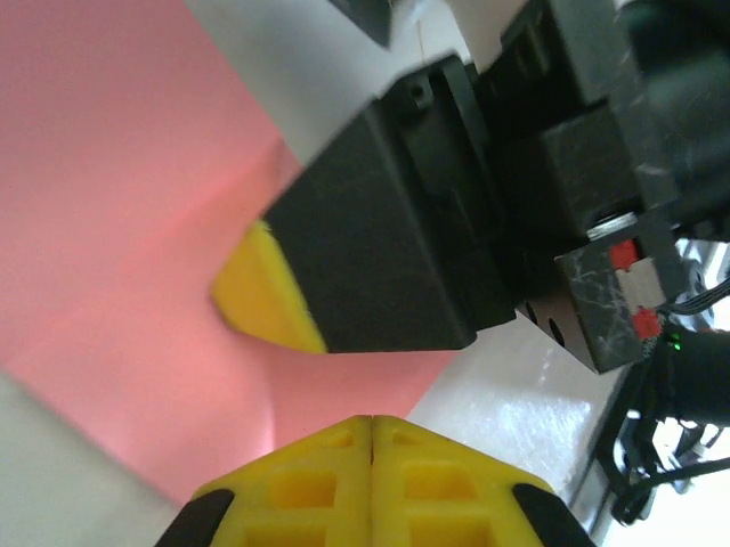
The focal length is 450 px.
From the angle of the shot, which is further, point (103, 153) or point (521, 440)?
point (521, 440)

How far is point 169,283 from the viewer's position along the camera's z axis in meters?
0.126

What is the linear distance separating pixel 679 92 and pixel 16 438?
166mm

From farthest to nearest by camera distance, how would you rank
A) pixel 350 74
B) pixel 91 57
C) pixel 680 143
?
pixel 350 74, pixel 91 57, pixel 680 143

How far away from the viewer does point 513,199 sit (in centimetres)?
9.6

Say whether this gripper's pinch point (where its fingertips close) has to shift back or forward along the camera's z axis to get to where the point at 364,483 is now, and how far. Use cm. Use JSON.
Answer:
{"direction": "back", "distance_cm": 2.8}

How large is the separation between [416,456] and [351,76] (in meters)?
0.141

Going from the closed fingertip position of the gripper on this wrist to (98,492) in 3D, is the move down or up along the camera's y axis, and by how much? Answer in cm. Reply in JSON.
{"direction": "down", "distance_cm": 2.1}

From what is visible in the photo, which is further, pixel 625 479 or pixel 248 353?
pixel 625 479

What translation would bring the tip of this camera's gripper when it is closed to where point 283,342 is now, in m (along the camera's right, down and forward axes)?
(-0.023, -0.017, 0.022)

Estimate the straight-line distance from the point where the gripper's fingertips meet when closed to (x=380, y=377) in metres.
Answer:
0.076

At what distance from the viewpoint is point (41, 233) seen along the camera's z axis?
0.355ft

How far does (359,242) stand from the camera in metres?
0.100

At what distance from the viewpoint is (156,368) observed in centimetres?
12.2

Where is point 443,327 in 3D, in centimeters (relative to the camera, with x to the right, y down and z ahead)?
(1.7, 1.2, 10.1)

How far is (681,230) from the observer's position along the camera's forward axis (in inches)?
4.36

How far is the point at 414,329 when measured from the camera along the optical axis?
0.102m

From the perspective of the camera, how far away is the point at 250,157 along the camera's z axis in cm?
14.2

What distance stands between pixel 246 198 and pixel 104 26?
58 mm

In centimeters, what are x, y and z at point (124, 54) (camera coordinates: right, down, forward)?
(-6.6, -6.0, 12.1)

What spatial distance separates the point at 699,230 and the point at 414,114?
7.9 centimetres

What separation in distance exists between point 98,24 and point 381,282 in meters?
0.102

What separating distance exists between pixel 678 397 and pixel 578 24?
0.302 meters

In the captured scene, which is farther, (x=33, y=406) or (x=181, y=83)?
(x=181, y=83)

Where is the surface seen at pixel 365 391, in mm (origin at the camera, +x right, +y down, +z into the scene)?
(0, 44, 164)

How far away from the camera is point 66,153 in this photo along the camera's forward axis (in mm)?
112

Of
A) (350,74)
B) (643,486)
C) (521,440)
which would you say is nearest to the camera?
(350,74)
